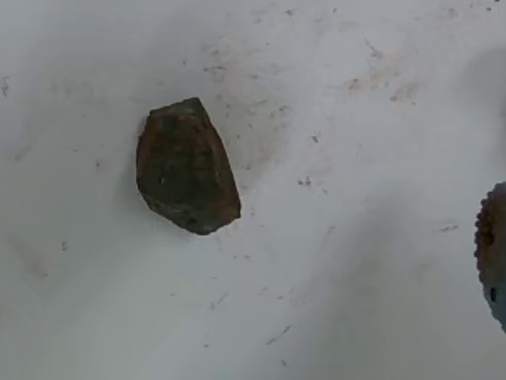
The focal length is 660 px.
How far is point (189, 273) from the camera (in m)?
0.158
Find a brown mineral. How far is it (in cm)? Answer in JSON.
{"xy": [185, 179], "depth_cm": 12.6}
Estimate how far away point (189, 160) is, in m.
0.125
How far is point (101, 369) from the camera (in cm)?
16.7
